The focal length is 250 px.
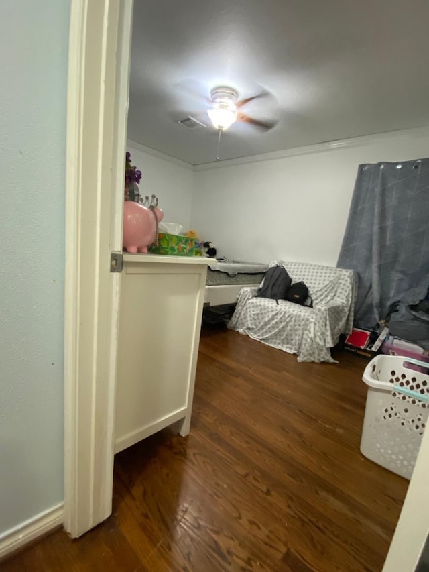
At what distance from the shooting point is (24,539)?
2.60ft

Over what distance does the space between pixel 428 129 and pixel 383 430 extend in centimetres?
283

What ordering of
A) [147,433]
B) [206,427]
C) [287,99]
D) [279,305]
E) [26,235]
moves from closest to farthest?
[26,235], [147,433], [206,427], [287,99], [279,305]

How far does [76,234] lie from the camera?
654mm

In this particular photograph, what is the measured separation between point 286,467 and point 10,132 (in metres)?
1.59

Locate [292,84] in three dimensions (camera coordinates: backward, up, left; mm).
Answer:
(-2061, 1629, -633)

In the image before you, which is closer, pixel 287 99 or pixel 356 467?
pixel 356 467

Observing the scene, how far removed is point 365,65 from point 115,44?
1972 mm

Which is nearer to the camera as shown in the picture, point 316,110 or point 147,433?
point 147,433

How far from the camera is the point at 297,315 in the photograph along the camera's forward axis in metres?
2.57

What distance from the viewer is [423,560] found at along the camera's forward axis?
50 centimetres

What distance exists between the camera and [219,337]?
2816 millimetres

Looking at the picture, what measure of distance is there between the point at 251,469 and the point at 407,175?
2969 mm

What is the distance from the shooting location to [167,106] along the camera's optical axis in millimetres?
2613

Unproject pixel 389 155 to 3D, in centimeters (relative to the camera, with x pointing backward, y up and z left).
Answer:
(-270, 138, -186)

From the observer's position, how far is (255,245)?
3.88 metres

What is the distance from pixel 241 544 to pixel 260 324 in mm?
2087

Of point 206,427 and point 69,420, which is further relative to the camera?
point 206,427

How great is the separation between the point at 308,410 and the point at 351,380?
73 cm

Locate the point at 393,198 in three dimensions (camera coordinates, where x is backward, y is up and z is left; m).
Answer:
(-2.63, 0.90, -1.85)

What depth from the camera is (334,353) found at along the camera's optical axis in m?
2.75

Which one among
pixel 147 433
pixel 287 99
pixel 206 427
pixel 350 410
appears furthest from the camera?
pixel 287 99

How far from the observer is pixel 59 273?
2.35 ft
